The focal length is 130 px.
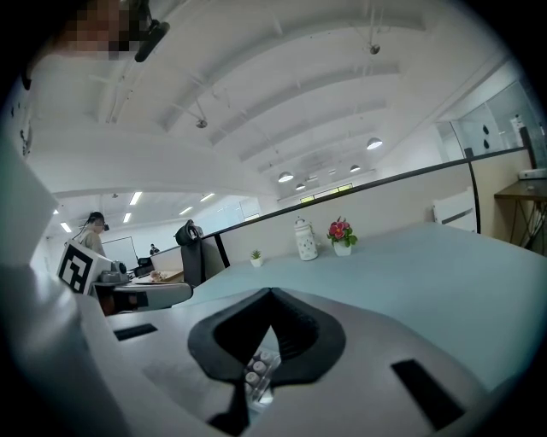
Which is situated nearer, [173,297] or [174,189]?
[173,297]

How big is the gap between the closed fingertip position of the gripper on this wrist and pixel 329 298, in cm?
26.1

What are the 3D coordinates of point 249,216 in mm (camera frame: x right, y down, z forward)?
(-1056, -301, 5808)

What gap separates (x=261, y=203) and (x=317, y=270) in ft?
18.116

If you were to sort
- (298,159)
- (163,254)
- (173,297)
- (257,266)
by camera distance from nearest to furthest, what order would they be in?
(173,297), (257,266), (163,254), (298,159)

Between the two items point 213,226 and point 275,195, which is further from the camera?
point 275,195

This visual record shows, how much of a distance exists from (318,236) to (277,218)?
244 mm

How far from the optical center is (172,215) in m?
5.073

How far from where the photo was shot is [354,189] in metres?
0.569

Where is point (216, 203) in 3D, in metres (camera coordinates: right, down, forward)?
(-2.687, -0.940, 5.912)

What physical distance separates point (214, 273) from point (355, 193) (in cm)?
108.0

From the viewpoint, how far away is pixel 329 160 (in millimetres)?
5196

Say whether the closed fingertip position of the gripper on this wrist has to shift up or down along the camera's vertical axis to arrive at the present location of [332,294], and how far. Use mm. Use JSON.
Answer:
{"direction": "down", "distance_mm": 128}

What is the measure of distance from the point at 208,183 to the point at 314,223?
132.41 inches

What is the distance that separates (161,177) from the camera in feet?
6.623

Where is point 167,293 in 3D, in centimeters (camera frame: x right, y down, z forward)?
(-12.2, 8.1, 11.4)

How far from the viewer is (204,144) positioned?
115.34 inches

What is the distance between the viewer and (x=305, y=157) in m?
4.799

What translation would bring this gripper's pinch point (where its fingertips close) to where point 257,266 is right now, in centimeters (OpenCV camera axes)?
(-6.9, 17.6, 54.6)

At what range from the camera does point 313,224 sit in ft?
2.120

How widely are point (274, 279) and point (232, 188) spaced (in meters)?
4.062

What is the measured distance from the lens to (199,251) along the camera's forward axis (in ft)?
2.563

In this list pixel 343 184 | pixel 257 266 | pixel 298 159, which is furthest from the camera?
pixel 343 184

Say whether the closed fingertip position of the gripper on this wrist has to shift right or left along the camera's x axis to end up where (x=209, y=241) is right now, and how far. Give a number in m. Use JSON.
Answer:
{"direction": "left", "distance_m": 0.466}

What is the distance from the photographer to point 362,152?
461.6 cm

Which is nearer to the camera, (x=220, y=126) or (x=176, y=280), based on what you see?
(x=176, y=280)

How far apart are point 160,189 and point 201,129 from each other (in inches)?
68.04
